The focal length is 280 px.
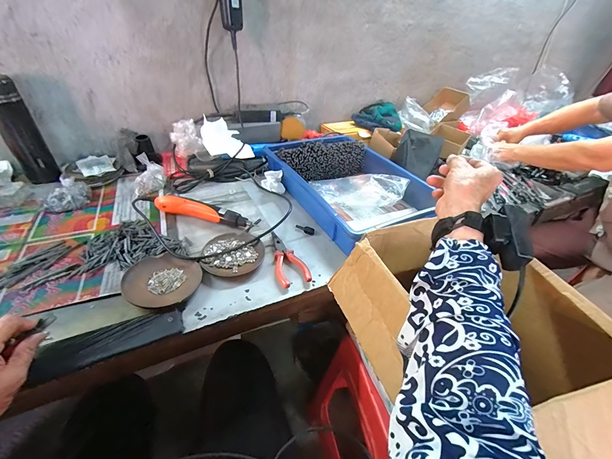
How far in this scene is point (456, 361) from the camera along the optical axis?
0.752 feet

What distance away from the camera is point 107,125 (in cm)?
72.2

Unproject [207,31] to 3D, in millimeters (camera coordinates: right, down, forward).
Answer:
(-239, -484, 689)

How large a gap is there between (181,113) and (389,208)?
2.058 feet

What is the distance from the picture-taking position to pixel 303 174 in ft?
2.43

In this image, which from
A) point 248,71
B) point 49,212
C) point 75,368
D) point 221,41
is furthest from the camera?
point 248,71

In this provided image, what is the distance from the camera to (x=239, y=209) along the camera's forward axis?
2.139ft

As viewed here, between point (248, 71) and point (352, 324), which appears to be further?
point (248, 71)

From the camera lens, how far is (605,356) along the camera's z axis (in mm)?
344

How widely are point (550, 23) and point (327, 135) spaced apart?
3.806 feet

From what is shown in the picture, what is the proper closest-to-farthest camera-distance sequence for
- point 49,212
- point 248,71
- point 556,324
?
point 556,324, point 49,212, point 248,71

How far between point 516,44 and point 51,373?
5.609ft

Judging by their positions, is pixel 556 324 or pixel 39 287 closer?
pixel 556 324

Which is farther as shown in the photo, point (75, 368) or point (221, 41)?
point (221, 41)

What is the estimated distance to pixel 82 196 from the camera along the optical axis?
0.62 m

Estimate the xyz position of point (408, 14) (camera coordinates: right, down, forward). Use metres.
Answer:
(0.335, -0.705, 0.926)

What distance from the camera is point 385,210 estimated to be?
67.7cm

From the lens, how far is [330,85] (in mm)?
940

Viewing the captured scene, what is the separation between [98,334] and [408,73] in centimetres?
119.7

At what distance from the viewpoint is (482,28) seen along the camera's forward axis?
1049mm

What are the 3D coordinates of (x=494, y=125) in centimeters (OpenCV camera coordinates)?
(64.9, -35.7, 97.3)

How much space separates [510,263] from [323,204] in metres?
0.34

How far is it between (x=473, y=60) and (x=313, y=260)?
1.14m
